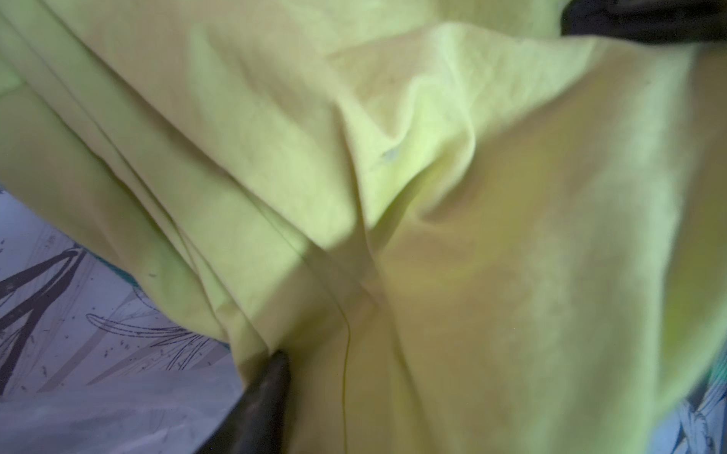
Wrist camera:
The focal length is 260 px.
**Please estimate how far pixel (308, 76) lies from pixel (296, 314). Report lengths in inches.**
2.6

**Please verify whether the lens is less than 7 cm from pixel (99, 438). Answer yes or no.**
no

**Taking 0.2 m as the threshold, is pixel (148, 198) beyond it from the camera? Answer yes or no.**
no

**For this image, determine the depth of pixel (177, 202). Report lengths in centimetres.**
7.5

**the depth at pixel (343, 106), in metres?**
0.068

